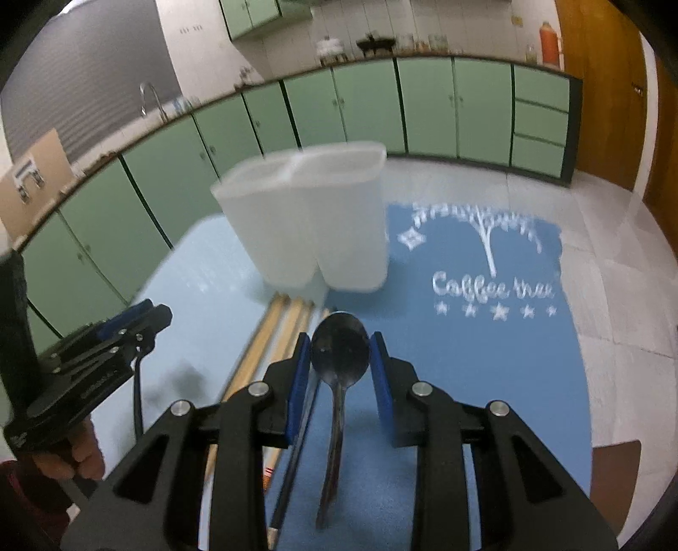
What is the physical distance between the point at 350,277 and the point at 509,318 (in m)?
0.157

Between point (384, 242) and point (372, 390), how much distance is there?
0.124 metres

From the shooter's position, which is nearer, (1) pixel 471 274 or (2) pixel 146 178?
(1) pixel 471 274

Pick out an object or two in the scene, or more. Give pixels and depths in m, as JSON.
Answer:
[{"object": "dark stick", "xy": [293, 466], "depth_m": 0.150}, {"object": "dark shiny spoon", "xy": [341, 356], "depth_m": 0.116}, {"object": "darker blue mat", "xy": [487, 373], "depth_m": 0.171}, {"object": "white translucent two-compartment holder", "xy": [309, 225], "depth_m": 0.214}]

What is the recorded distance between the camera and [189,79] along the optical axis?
4.518ft

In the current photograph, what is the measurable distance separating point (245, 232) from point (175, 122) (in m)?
1.426

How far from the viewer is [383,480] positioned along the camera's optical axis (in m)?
0.135

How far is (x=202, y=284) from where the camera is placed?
12.59 inches

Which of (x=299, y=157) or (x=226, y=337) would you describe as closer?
(x=299, y=157)

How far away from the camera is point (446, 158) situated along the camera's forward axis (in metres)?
1.546

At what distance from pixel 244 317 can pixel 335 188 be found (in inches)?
6.75

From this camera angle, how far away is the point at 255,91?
1457 millimetres

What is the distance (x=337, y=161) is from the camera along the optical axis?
0.711 ft

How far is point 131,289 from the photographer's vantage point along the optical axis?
1.121 m

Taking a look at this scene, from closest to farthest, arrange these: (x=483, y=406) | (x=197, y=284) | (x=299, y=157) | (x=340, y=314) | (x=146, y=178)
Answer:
(x=340, y=314) < (x=483, y=406) < (x=299, y=157) < (x=197, y=284) < (x=146, y=178)

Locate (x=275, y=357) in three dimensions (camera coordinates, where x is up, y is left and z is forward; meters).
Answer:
(-0.071, 0.058, 0.220)

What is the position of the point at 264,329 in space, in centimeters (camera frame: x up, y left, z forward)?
(-5.1, 7.4, 24.4)

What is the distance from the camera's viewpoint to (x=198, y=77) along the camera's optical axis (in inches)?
56.38
